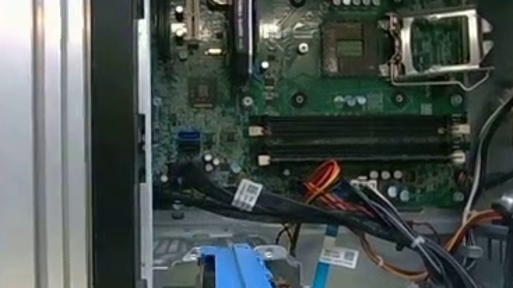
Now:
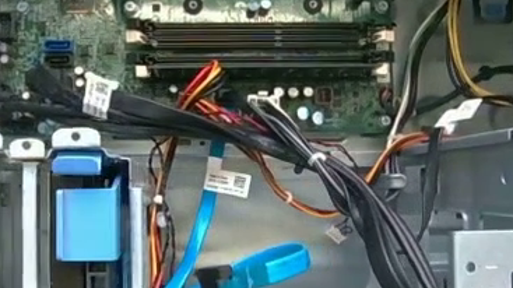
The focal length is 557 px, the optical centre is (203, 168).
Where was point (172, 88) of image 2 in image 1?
[285, 172]
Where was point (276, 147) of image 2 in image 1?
[382, 230]
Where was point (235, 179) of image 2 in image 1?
[345, 254]
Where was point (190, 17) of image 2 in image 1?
[297, 110]
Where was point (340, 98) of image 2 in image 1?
[422, 177]
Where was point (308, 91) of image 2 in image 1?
[397, 174]
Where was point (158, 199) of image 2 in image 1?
hidden
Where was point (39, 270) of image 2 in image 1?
out of view
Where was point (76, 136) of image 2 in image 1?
[268, 251]
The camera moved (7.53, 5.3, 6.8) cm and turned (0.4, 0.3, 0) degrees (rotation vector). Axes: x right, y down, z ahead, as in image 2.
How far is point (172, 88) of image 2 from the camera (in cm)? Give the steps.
In image 1: (285, 172)
Lens distortion: small
Corrected for the turn = (285, 172) rotated by (-0.4, -0.3, 0) degrees = (282, 176)
Disparity in x = 282 - 172 = 110 px
Pixels from centre = 282 - 203 = 79 px
Depth = (focal length · move right - pixels from centre · move ahead) / disparity = (557 · 7.53 - 79 · 6.8) / 110 = (4194.21 - 537.2) / 110 = 3657.01 / 110 = 33.2 cm
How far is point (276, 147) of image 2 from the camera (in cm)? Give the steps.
In image 1: (382, 230)
Lens distortion: small
Corrected for the turn = (382, 230) rotated by (-0.4, -0.3, 0) degrees = (379, 234)
Disparity in x = 379 - 276 = 103 px
Pixels from centre = 379 - 203 = 176 px
Depth = (focal length · move right - pixels from centre · move ahead) / disparity = (557 · 7.53 - 176 · 6.8) / 103 = (4194.21 - 1196.8) / 103 = 2997.41 / 103 = 29.1 cm
